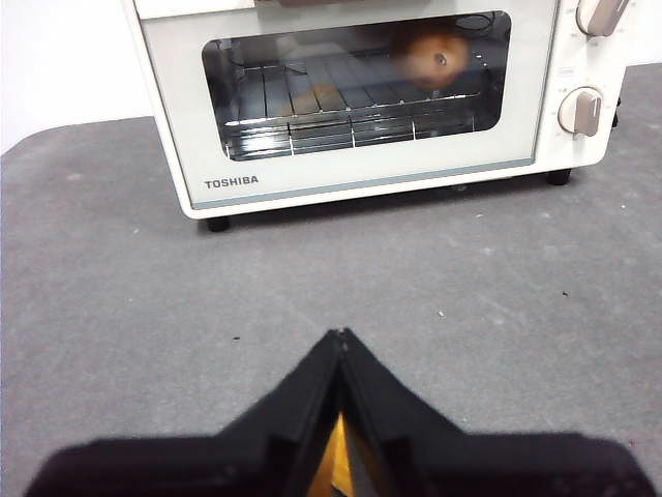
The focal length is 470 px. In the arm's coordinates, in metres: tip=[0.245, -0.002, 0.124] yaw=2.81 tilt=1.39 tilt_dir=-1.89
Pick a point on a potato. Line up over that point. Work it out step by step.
Potato: at (434, 57)
Where the gripper would land: below the picture
Offset right in the picture ≈ 0.070 m
Offset up in the picture ≈ 0.281 m
Picture right, in the arm's axes = (cos(yaw), sin(yaw)) = (cos(2.81), sin(2.81)) = (-0.946, 0.326)
Picture up, in the arm's axes = (-sin(yaw), cos(yaw)) = (-0.326, -0.946)
Move = offset right * picture right + offset up * picture up = 0.070 * (-0.946, 0.326) + 0.281 * (-0.326, -0.946) = (-0.158, -0.243) m
New position = tip + move = (0.245, -0.002) + (-0.158, -0.243) = (0.087, -0.245) m
Length of the move = sqrt((-0.158)^2 + (-0.243)^2) = 0.290 m
Lined up before moving (within 0.02 m)? 0.290 >= 0.02, so no
